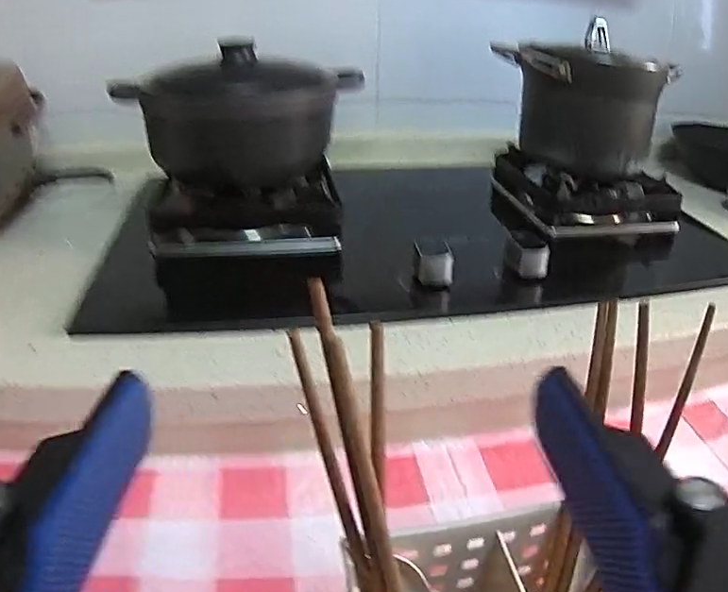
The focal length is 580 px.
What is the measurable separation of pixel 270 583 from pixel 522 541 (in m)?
0.197

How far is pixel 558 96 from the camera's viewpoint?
0.657 meters

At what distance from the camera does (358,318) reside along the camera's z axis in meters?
0.519

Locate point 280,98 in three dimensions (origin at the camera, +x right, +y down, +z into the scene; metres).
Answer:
(-0.084, -0.198, 0.560)

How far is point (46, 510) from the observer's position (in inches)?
2.85

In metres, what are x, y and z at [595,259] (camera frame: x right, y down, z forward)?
(0.265, -0.037, 0.632)

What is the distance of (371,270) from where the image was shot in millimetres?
596

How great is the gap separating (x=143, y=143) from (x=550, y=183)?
2.129 ft

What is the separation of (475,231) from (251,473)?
1.275ft

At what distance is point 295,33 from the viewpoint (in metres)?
0.862

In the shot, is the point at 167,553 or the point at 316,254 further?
the point at 316,254

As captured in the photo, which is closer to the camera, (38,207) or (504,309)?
(504,309)

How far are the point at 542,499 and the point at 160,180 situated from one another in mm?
694

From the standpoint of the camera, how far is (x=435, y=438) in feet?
1.686

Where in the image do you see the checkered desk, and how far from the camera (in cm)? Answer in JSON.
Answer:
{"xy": [195, 561], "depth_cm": 39.0}

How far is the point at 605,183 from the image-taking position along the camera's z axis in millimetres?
687

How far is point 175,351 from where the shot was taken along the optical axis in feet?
1.521

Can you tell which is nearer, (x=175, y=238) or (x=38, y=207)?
(x=175, y=238)
